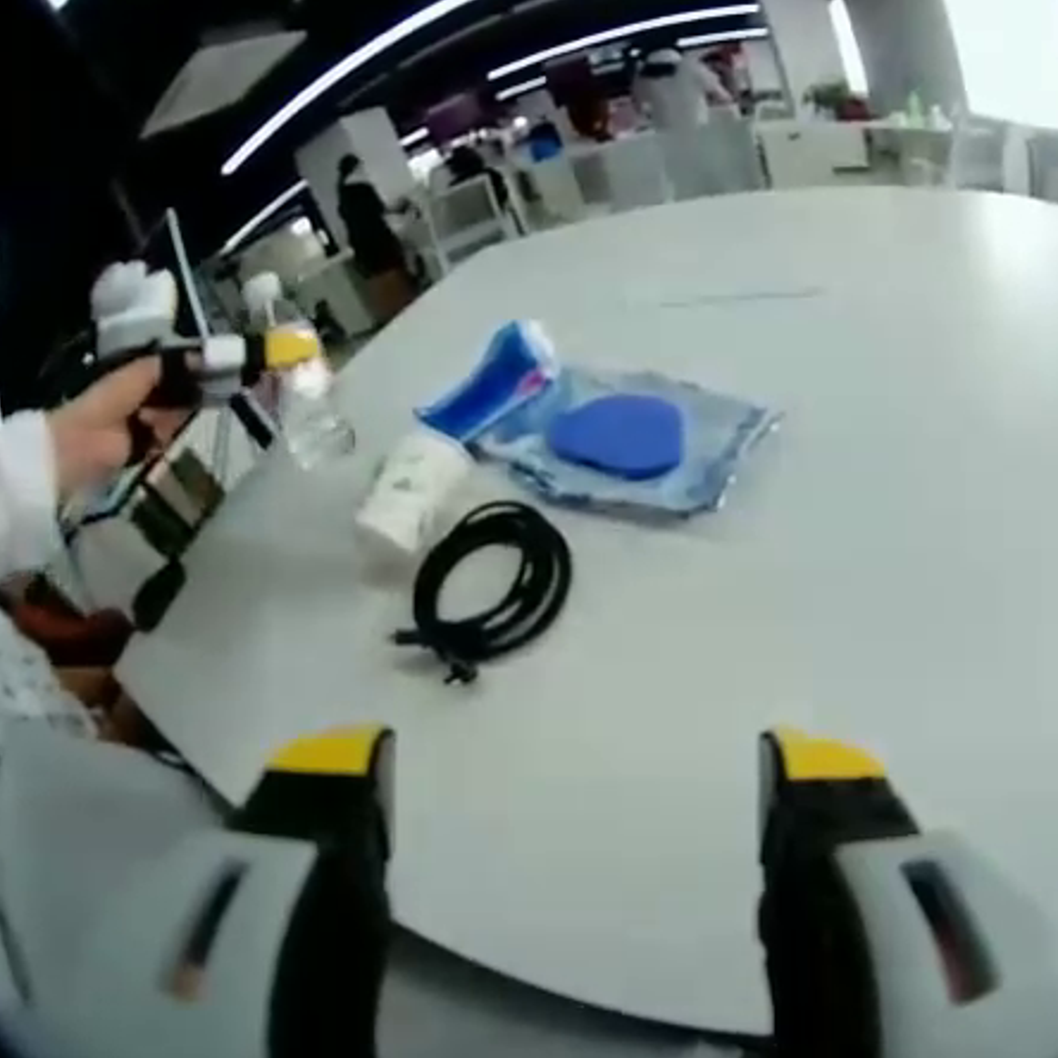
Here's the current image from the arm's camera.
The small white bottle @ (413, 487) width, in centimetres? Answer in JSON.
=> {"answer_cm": 5.2}
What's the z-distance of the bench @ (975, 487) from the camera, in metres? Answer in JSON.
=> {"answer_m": 0.219}
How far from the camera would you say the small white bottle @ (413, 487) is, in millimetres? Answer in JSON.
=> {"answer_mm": 316}
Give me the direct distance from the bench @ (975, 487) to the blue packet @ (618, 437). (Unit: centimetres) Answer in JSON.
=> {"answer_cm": 24.0}
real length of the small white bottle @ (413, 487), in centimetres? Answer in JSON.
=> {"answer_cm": 9.5}
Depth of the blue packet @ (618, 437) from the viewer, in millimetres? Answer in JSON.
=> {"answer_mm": 341}
